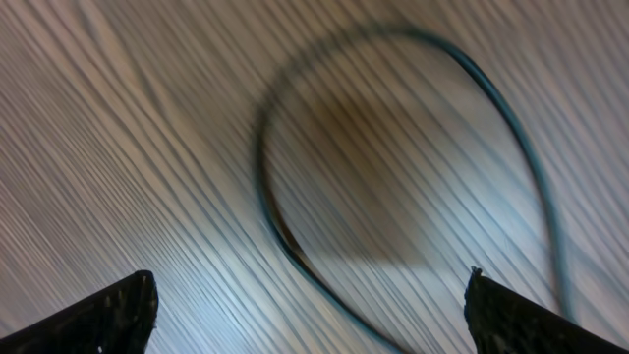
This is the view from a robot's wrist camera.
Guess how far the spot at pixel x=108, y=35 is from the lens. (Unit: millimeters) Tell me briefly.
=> Approximately 157 millimetres.
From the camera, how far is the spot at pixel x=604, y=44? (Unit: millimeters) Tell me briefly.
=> Maybe 129 millimetres.
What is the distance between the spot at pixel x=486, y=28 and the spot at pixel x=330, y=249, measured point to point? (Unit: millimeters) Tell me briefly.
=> The distance is about 121 millimetres.
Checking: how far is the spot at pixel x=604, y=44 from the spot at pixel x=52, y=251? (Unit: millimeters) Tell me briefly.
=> Straight line: 292 millimetres.
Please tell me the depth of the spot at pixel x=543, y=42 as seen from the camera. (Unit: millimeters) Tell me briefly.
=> Estimated at 132 millimetres.
